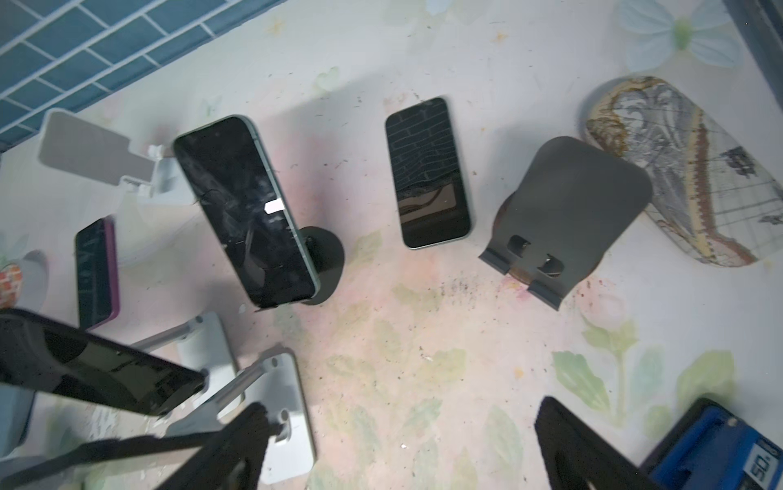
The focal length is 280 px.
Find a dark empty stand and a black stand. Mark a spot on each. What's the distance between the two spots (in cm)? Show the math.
Dark empty stand: pixel (568, 217), depth ≈ 18.7 cm
Black stand: pixel (330, 265), depth ≈ 31.2 cm
Offset in the image plane ≈ 19.5 cm
Depth offset = 31.2 - 18.7 = 12.5 cm
Total distance = √(offset in the image plane² + depth offset²) = √(19.5² + 12.5²) = 23.2 cm
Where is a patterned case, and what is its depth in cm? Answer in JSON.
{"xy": [686, 170], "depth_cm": 20.6}
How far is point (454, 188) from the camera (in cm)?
28.0
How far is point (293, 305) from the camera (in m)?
0.317
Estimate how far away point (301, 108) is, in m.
0.362
